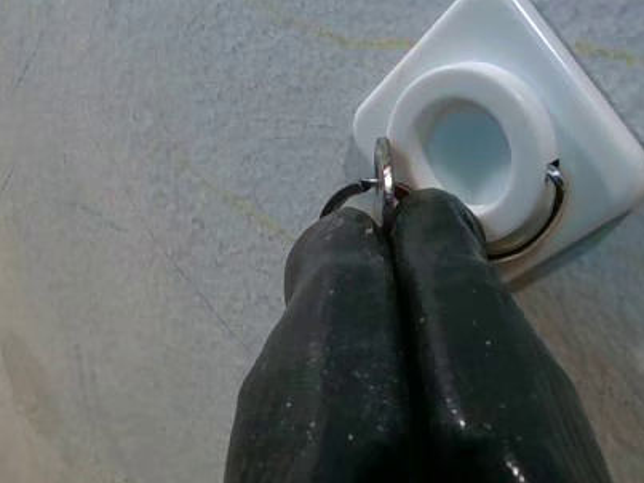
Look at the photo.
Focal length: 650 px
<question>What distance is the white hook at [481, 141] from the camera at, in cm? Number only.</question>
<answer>9.9</answer>
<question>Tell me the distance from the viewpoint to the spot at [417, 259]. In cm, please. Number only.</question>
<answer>8.8</answer>
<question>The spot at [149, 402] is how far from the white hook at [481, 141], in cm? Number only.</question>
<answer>15.1</answer>
